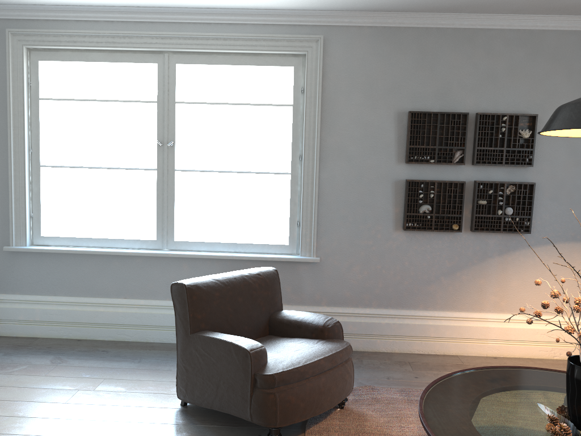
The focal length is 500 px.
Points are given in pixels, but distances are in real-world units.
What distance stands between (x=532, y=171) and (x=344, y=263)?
169 cm

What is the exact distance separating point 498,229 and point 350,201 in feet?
4.01

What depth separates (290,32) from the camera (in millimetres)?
4039

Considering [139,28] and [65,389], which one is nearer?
[65,389]

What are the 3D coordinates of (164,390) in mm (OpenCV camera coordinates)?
(-839, 1171, 3358)

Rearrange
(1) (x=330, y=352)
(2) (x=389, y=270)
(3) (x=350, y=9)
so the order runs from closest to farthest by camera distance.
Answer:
1. (1) (x=330, y=352)
2. (3) (x=350, y=9)
3. (2) (x=389, y=270)

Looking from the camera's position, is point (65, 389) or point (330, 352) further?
point (65, 389)

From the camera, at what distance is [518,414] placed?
2.13m

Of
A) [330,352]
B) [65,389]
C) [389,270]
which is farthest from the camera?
[389,270]

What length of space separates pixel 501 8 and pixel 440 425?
311 centimetres

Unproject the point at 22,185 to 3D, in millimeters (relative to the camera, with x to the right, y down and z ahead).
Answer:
(-2242, -241, 4216)

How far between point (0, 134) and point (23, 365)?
6.25 ft

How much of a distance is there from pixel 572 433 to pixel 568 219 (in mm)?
2561

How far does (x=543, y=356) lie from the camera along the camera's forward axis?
13.6ft

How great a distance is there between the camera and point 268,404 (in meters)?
2.59

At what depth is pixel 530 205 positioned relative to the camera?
4.05m

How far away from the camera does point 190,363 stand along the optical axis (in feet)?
9.80

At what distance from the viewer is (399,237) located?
4153 mm

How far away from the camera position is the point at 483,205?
405cm

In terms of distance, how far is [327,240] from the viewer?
418 centimetres

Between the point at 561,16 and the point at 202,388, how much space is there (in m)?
3.75

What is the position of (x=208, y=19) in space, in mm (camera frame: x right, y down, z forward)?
(-657, -1567, 4031)

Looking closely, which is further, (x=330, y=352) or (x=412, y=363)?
(x=412, y=363)
